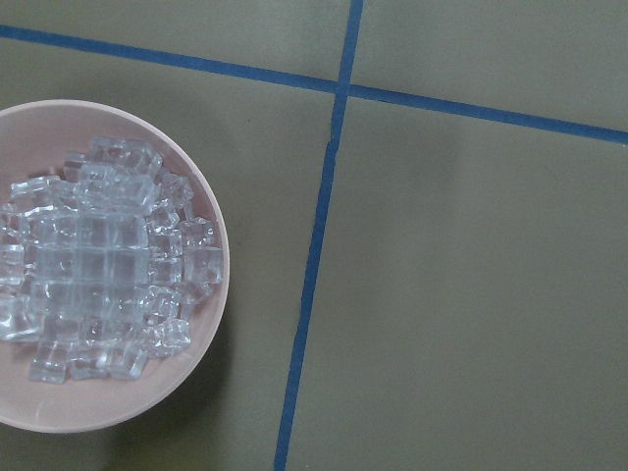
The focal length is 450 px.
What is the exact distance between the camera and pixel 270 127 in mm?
374

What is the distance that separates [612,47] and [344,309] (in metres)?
0.32

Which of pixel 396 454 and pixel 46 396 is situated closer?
pixel 46 396

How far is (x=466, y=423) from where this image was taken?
0.38 metres

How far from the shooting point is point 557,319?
381mm

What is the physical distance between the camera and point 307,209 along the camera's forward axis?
37.5cm

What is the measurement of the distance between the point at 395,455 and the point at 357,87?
0.31 meters

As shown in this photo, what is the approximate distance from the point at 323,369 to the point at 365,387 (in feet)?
0.12

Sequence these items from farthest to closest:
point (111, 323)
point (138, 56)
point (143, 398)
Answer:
point (138, 56) → point (111, 323) → point (143, 398)

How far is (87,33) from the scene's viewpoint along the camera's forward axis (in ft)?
1.21

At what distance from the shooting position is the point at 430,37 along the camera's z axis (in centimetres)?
37.7

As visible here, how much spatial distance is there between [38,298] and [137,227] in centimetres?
8.4

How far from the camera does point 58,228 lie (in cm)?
31.3

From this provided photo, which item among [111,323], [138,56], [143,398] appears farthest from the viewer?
[138,56]

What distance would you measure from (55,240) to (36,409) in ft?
0.36

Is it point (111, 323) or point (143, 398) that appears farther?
point (111, 323)

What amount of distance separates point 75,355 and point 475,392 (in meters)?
0.31

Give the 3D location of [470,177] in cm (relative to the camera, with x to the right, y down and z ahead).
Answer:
(12.9, -4.8, 37.8)

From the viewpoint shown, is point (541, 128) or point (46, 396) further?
point (541, 128)

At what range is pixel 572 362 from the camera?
38.1 cm

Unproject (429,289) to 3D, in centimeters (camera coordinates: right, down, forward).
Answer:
(9.5, 4.7, 37.8)

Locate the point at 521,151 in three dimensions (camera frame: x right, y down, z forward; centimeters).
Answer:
(17.3, -6.9, 38.0)

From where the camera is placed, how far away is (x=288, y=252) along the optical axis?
374 mm
